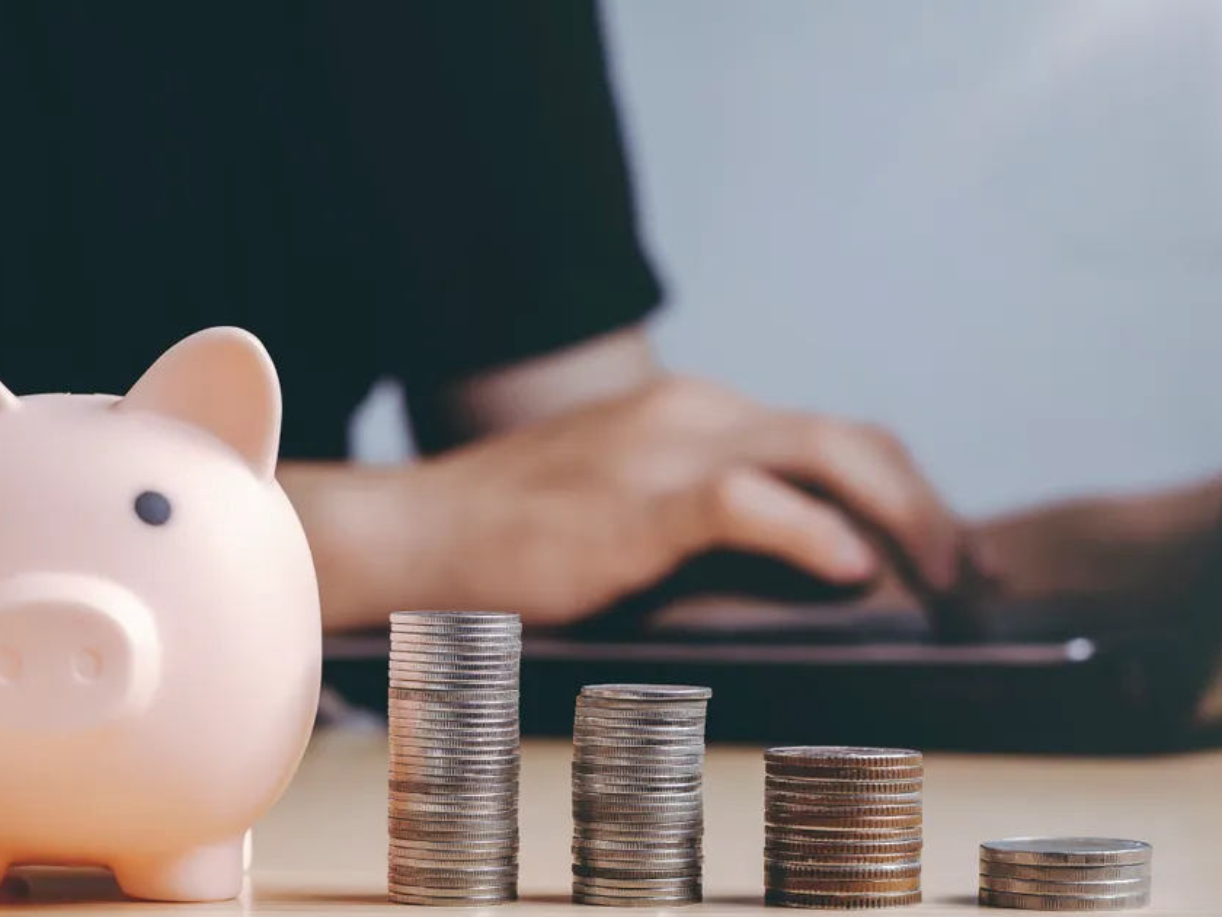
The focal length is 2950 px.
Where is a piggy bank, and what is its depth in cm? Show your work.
Location: (66, 619)
Endpoints: (61, 393), (76, 866)
Size in pixels = √((76 - 61)² + (866 - 393)²) = 473 px
Physical size ≈ 7.1 cm
Depth = focal length · physical size / size in pixels = 2950 · 7.1 / 473 = 44.3 cm
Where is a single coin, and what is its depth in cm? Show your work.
Location: (1067, 850)
Endpoints: (981, 850), (1149, 852)
Size in pixels = √((1149 - 981)² + (852 - 850)²) = 168 px
Physical size ≈ 2.7 cm
Depth = focal length · physical size / size in pixels = 2950 · 2.7 / 168 = 47.4 cm
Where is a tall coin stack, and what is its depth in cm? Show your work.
Location: (454, 757)
Endpoints: (450, 904), (454, 614)
Size in pixels = √((454 - 450)² + (904 - 614)²) = 290 px
Physical size ≈ 4.5 cm
Depth = focal length · physical size / size in pixels = 2950 · 4.5 / 290 = 45.8 cm
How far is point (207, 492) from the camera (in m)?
0.451
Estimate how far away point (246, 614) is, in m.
0.447
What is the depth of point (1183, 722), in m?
0.691
